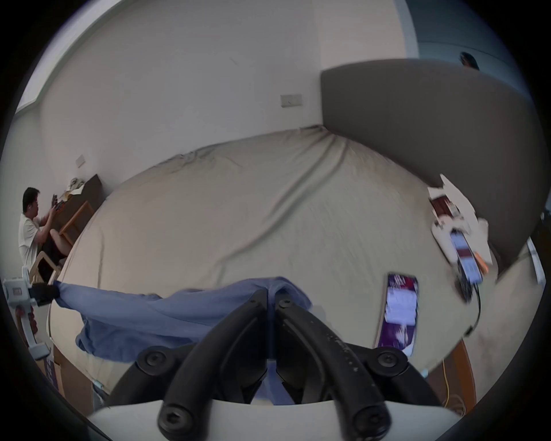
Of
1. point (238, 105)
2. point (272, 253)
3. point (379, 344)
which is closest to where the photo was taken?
point (379, 344)

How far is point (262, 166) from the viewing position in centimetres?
67.6

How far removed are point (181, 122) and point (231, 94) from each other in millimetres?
445

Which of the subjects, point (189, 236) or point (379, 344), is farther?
point (189, 236)

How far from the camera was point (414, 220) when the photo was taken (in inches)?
13.34

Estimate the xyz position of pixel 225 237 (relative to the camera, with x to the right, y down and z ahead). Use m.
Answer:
(-0.124, 0.041, 0.389)

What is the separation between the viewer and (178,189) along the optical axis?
658 millimetres

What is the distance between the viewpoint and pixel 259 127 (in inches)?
45.75

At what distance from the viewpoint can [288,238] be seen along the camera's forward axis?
0.37m

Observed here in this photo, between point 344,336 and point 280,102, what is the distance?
1400 mm

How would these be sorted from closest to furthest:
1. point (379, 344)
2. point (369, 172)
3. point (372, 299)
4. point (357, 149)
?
point (379, 344), point (372, 299), point (369, 172), point (357, 149)

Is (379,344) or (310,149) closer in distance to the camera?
(379,344)

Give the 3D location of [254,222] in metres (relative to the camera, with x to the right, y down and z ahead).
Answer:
(-0.055, 0.005, 0.416)

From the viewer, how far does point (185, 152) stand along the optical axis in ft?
3.78

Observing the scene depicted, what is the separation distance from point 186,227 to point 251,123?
105.2 centimetres

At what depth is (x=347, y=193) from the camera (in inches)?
18.17

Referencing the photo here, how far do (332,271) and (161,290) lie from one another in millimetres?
371

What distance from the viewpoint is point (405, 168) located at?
538 millimetres

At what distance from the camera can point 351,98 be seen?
702 millimetres

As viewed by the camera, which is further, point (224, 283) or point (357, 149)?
point (357, 149)

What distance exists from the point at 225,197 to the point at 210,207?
0.07 m

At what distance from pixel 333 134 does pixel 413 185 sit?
2.384 ft

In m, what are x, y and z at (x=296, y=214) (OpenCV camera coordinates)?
(0.054, -0.017, 0.421)
